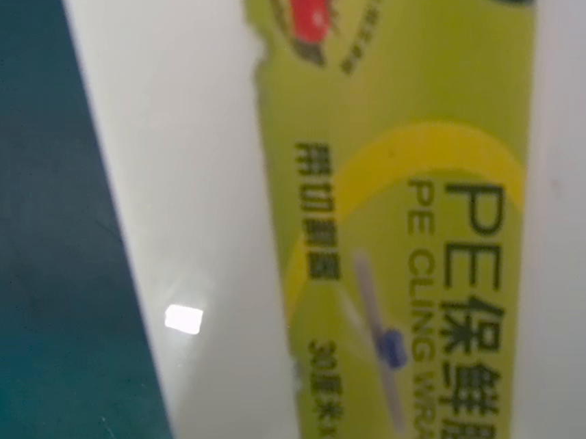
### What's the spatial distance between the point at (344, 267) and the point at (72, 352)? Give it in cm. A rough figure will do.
25 cm

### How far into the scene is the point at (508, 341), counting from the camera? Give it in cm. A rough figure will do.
6 cm

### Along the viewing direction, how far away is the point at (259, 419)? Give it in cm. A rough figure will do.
7 cm

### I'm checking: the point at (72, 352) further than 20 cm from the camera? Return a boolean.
true

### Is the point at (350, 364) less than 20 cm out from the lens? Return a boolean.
true

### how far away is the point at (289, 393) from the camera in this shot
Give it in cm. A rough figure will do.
7 cm

